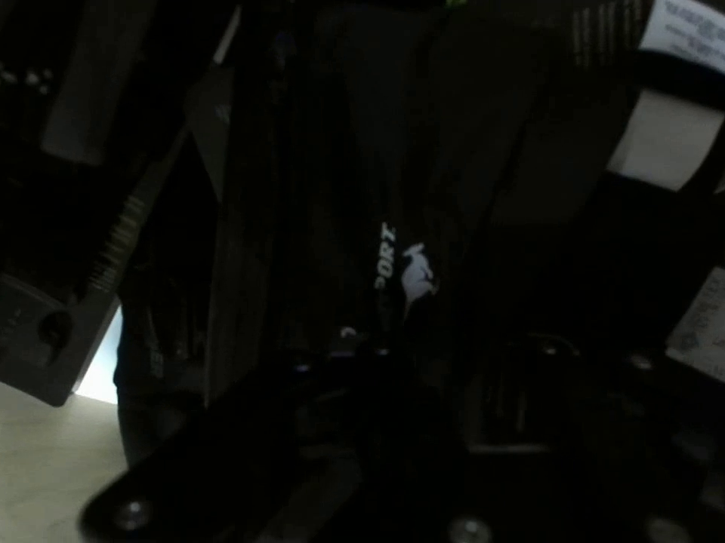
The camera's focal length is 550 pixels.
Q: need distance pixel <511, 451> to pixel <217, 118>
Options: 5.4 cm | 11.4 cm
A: 11.4 cm
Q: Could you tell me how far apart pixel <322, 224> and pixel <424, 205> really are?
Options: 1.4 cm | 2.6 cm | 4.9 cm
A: 2.6 cm
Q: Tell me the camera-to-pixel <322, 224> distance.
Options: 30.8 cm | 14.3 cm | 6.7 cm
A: 14.3 cm
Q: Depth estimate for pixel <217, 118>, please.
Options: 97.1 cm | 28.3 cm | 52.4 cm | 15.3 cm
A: 15.3 cm
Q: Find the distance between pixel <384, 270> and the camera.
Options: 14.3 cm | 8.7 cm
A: 14.3 cm
